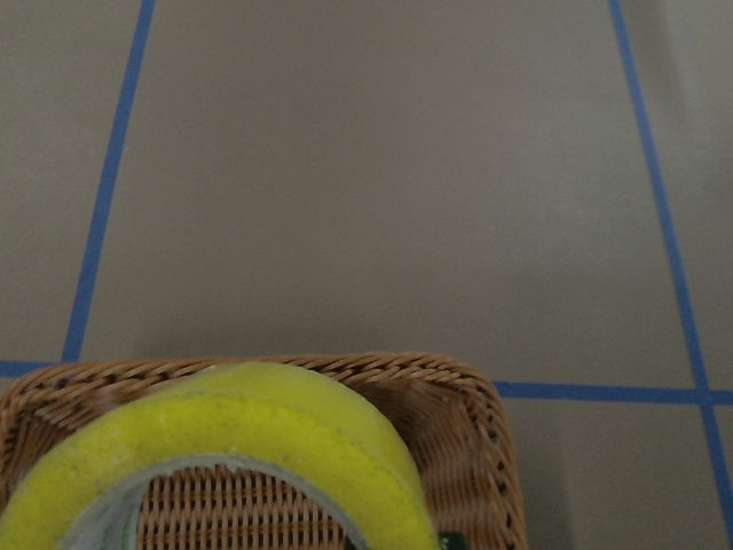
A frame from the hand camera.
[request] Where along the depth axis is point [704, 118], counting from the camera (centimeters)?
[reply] roughly 41.3 cm
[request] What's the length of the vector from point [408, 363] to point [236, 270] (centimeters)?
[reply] roughly 13.6 cm
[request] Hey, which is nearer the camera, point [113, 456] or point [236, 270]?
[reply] point [113, 456]
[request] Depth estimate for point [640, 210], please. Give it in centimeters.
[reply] roughly 38.0 cm
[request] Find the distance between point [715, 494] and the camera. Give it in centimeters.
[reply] roughly 31.8 cm
